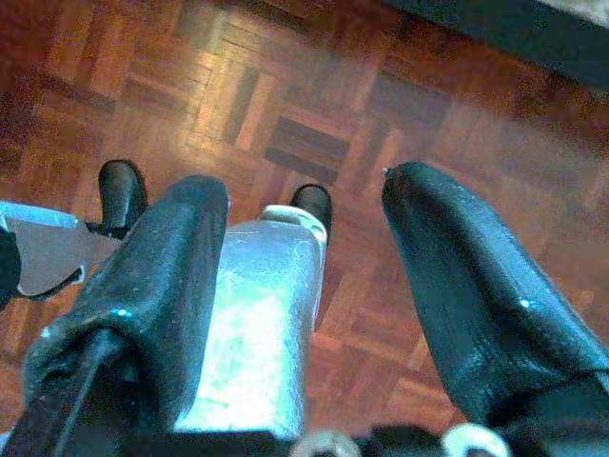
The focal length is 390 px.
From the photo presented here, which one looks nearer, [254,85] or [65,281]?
[65,281]

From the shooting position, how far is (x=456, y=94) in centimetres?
62.0

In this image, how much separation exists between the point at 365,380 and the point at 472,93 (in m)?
0.552

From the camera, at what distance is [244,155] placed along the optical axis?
64.3 centimetres

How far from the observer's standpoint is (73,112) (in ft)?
2.072

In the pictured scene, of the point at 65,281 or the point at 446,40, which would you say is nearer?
the point at 65,281

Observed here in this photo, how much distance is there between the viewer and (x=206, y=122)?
633mm

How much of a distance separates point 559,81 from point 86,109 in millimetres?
781

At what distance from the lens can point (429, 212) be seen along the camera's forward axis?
0.075 metres

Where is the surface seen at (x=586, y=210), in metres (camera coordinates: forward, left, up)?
(0.655, -0.500, 0.026)

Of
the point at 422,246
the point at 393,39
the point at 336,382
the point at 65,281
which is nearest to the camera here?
the point at 422,246

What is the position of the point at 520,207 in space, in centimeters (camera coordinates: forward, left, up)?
(65.8, -38.5, 3.3)

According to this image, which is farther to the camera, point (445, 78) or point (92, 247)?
point (445, 78)

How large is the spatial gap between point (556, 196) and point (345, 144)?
14.93 inches

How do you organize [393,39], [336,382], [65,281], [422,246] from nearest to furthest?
1. [422,246]
2. [65,281]
3. [393,39]
4. [336,382]

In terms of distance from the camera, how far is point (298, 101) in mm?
625

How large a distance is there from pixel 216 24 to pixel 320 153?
263 mm

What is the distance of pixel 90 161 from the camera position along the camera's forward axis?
645 millimetres

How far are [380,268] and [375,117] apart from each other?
0.863 ft

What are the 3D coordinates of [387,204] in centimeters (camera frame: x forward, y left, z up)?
(9.9, -2.2, 0.6)

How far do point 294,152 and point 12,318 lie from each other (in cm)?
61.0

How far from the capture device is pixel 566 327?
0.055m

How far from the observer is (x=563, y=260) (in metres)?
0.676
